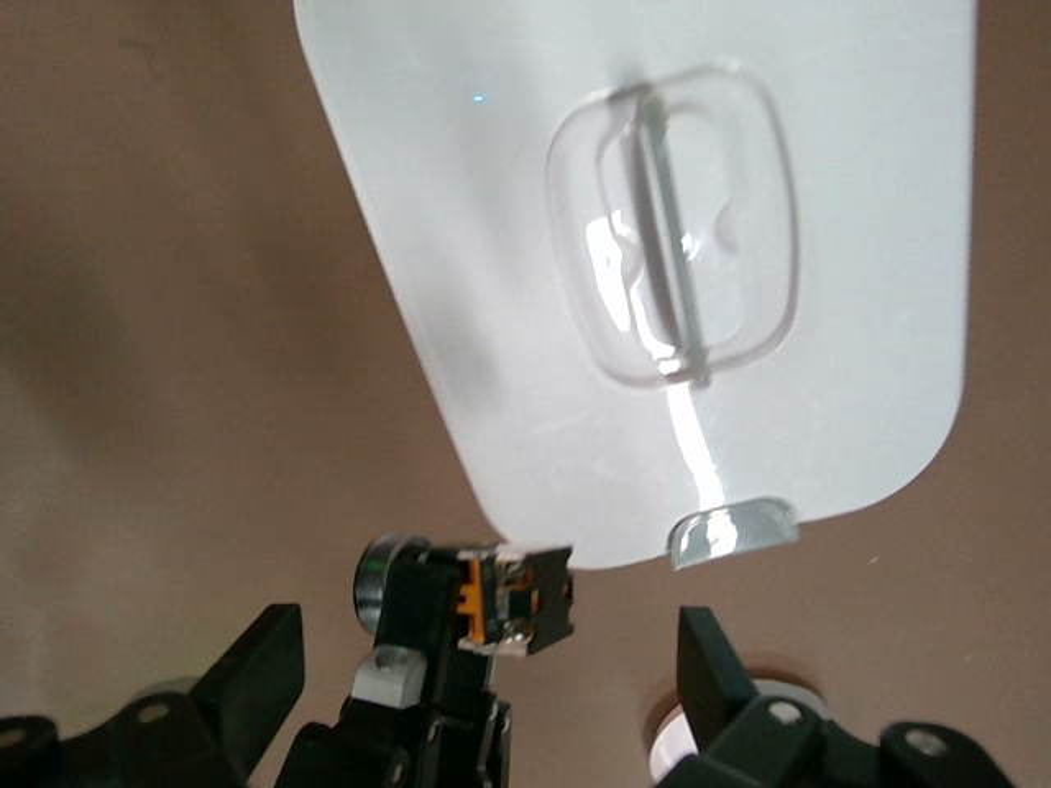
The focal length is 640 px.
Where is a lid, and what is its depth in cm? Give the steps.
Location: (669, 229)
Edge pixels: (391, 283), (966, 283)
Apparent size = 966 - 391 = 575 px
Real size ≈ 24.3 cm
Distance from the camera = focal length * real size / apparent size = 640 * 24.3 / 575 = 27.0 cm
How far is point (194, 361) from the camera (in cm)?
44.9
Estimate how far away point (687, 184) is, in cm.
25.1
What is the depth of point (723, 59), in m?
0.232
